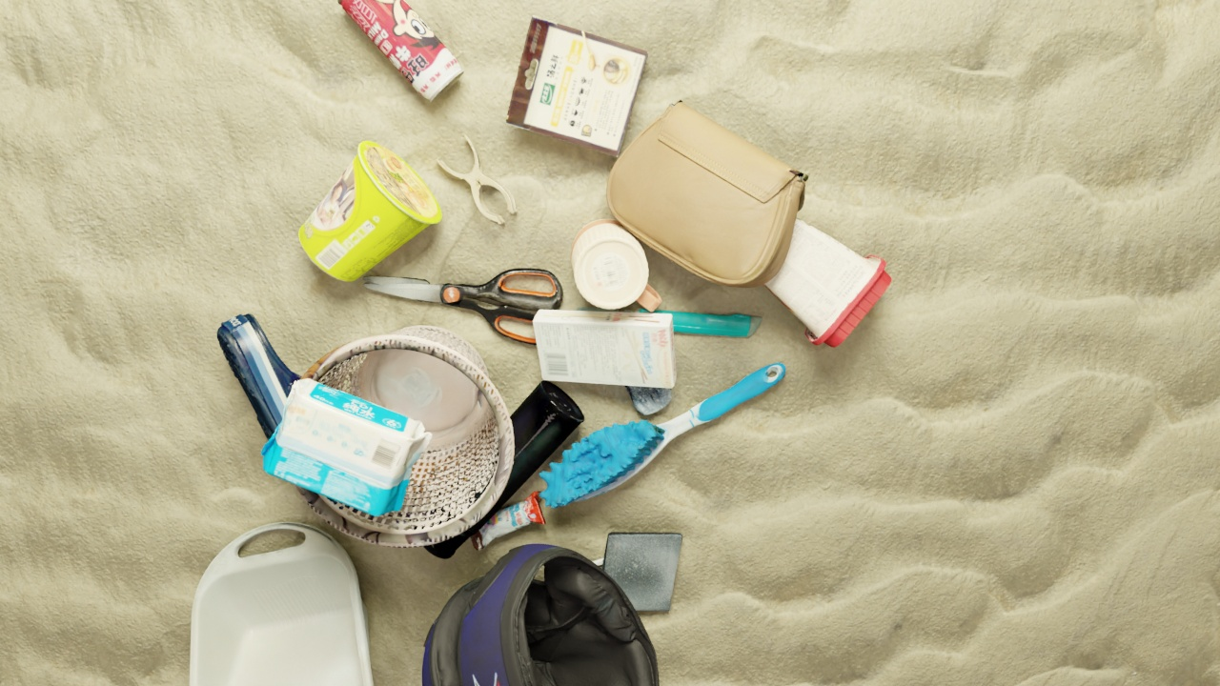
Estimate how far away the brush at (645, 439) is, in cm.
103.2
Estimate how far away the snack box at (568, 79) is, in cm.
92.5
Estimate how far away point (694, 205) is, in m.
0.874
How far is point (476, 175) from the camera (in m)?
0.943
